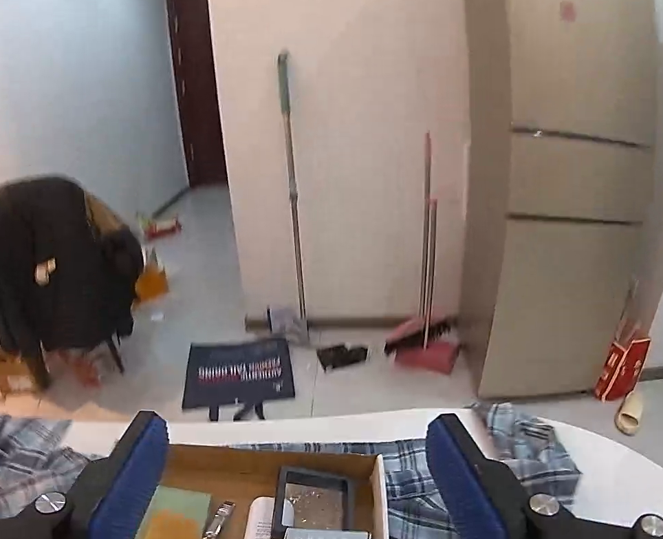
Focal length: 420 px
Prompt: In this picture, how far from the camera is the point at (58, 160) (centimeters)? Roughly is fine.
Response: Close to 216 cm.

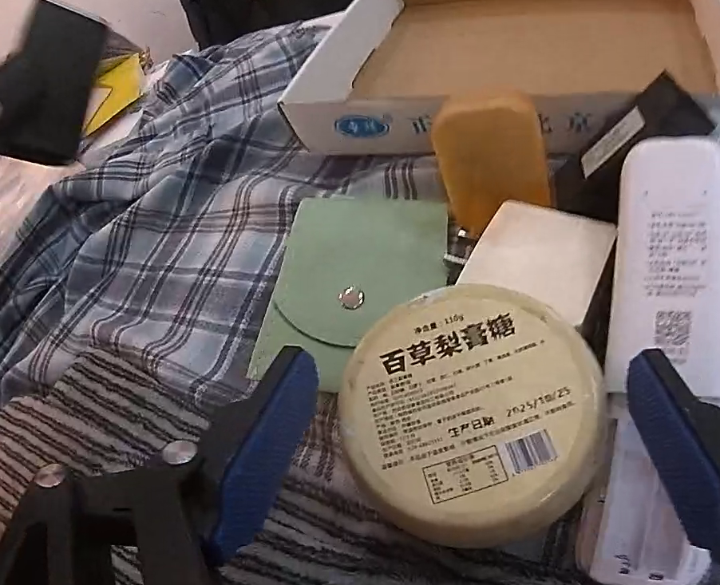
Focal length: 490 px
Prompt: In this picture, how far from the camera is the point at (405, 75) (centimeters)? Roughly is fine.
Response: Close to 30 cm.

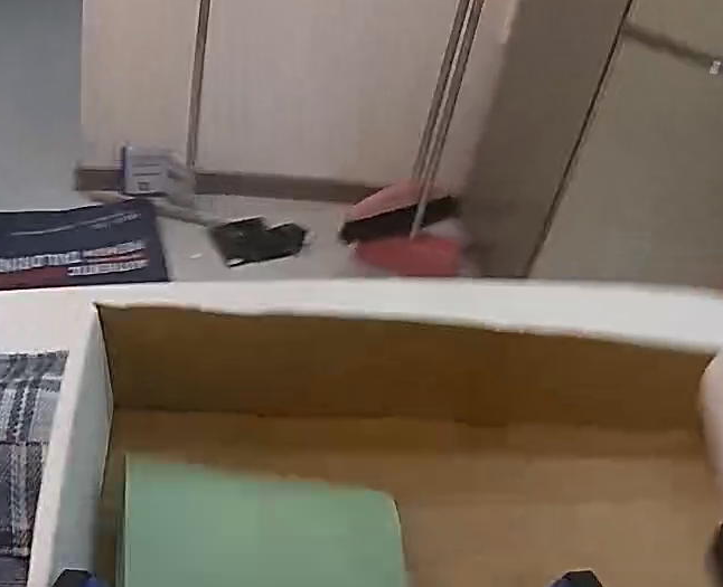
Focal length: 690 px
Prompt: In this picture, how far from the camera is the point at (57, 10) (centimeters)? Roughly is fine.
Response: Close to 265 cm.

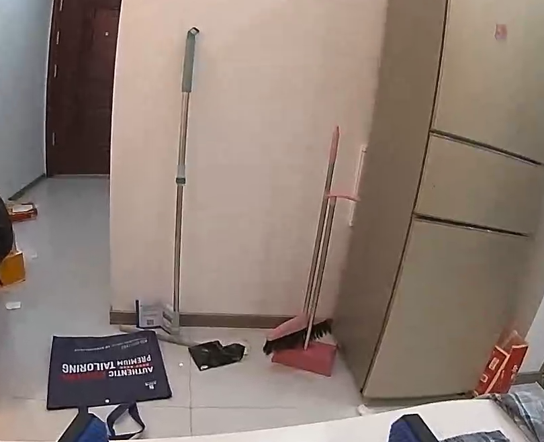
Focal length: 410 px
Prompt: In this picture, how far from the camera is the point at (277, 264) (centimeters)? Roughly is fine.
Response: Close to 165 cm.

